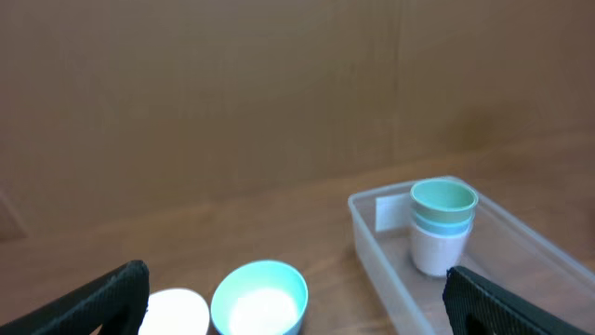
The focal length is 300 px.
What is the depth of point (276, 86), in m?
0.586
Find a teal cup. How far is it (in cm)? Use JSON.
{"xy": [258, 302], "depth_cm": 42.1}
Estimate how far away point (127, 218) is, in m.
0.635
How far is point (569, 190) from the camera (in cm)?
57.9
